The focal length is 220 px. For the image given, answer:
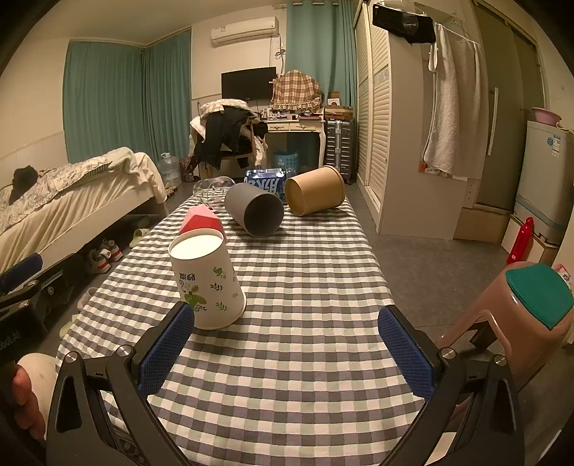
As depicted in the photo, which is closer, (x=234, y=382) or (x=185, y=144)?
(x=234, y=382)

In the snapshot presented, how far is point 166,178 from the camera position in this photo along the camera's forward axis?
239.1 centimetres

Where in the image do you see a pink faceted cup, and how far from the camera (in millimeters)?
[200,220], 272 millimeters

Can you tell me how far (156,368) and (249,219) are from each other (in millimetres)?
310

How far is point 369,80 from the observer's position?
1.451m

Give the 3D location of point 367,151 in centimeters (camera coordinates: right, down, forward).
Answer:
(72.7, -80.6, 178.4)

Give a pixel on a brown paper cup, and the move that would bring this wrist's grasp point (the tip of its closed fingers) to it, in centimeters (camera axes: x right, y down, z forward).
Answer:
[315, 195], offset (4.9, -11.5, 25.0)

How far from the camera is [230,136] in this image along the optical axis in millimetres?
1507

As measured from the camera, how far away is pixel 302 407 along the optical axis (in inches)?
5.09

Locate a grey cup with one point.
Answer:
[254,210]

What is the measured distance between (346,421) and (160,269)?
28.7 centimetres

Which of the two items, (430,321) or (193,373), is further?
(430,321)

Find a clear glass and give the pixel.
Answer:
(211, 188)

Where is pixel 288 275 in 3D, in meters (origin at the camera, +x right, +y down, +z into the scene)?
(0.002, 0.041, 0.266)

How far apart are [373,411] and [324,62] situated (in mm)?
2964

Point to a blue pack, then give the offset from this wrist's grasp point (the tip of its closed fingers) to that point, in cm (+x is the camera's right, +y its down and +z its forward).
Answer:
(265, 181), offset (-4.6, -15.9, 31.4)

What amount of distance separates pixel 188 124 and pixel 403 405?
353.7 centimetres

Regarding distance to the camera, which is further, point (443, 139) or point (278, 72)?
point (278, 72)

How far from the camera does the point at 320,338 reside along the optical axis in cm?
18.6

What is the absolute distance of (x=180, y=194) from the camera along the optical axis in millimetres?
2252

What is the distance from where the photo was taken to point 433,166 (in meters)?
1.046

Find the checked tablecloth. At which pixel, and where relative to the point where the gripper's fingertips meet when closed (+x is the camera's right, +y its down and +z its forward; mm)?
[308, 287], offset (23, 16, 117)

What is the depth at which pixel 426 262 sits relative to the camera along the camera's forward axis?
1089 millimetres
